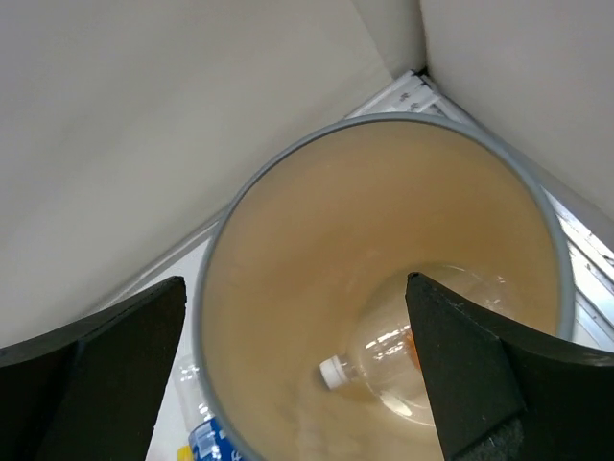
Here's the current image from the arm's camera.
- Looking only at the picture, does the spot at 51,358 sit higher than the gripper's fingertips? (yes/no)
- No.
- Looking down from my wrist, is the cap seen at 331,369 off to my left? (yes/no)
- No
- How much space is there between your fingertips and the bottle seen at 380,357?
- That's about 0.332 meters.
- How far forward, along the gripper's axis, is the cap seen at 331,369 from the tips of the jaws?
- That'd be 0.063 meters.
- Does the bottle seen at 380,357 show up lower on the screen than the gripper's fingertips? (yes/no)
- Yes.
